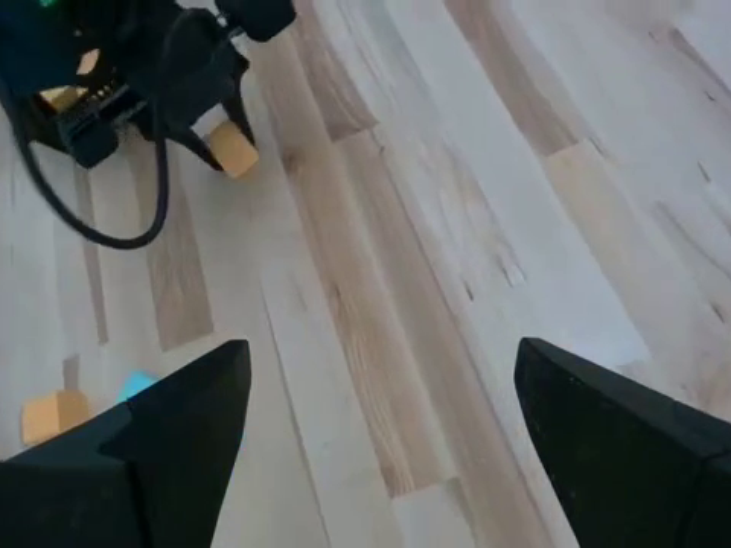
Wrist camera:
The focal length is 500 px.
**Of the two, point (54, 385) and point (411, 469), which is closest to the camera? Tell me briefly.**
Point (54, 385) and point (411, 469) differ in depth, and the closer of them is point (411, 469).

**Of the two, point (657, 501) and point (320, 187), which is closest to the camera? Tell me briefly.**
Point (657, 501) and point (320, 187) differ in depth, and the closer of them is point (657, 501).

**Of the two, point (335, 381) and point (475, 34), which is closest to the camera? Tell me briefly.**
Point (335, 381) and point (475, 34) differ in depth, and the closer of them is point (335, 381).

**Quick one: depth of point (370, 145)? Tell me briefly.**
Point (370, 145) appears at a camera distance of 394 millimeters.

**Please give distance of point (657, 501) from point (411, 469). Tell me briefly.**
The distance of point (657, 501) from point (411, 469) is about 252 millimeters.

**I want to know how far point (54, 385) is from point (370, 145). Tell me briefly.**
The distance of point (54, 385) from point (370, 145) is about 316 millimeters.

